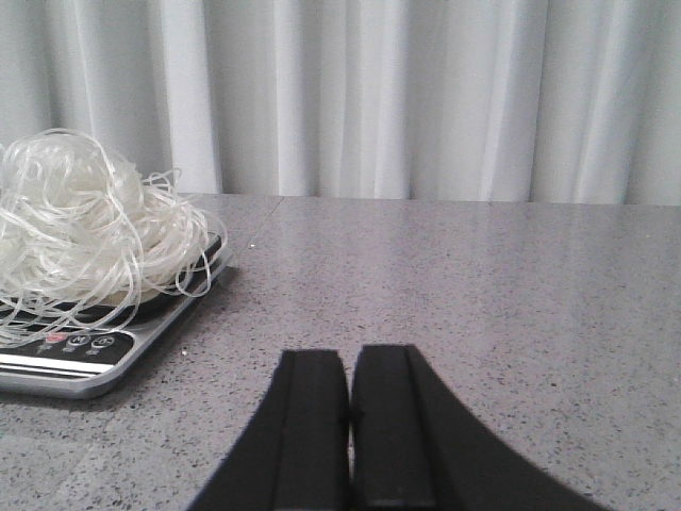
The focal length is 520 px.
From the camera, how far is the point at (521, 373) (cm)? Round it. 33 cm
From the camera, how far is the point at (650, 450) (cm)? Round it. 26 cm
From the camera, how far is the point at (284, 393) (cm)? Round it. 9 cm
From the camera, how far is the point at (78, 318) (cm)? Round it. 33 cm
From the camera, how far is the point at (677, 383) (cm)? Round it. 32 cm
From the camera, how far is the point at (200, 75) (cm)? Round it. 69 cm
